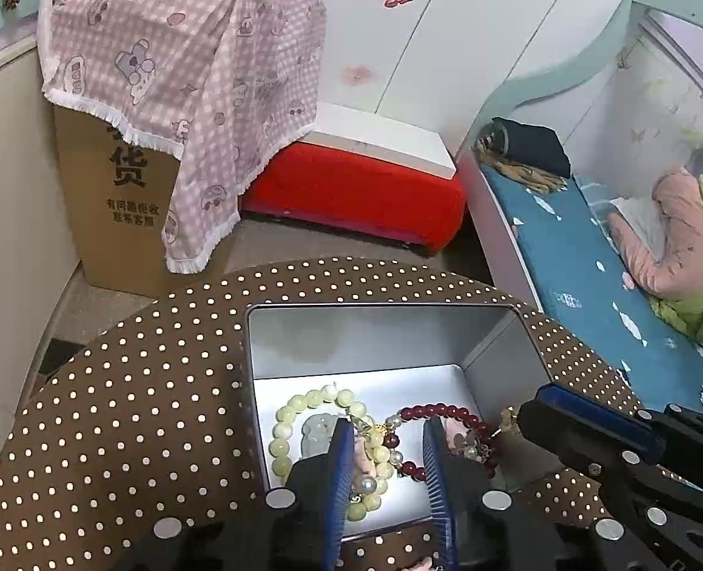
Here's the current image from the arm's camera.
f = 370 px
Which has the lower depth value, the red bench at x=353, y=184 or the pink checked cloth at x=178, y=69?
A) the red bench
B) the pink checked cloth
B
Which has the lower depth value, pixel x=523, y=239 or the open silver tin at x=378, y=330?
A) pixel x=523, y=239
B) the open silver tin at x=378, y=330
B
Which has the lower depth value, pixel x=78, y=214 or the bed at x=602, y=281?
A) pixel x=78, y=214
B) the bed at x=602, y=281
A
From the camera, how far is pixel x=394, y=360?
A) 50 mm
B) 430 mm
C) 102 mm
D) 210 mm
D
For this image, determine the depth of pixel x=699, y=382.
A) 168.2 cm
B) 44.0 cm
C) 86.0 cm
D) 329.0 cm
C
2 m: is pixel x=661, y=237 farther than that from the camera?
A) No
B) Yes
A
